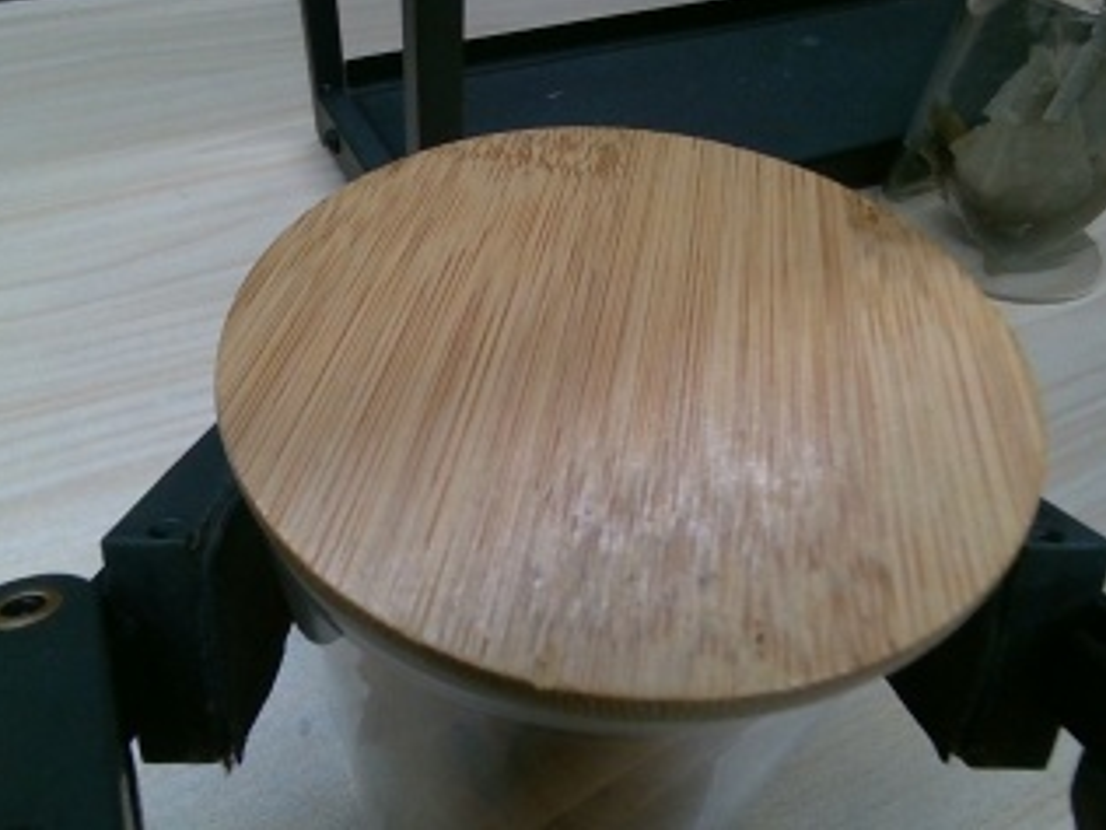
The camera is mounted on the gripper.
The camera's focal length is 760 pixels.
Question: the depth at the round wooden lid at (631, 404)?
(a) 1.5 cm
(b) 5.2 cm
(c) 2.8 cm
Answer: b

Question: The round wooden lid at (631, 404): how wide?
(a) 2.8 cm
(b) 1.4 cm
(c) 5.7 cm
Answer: c

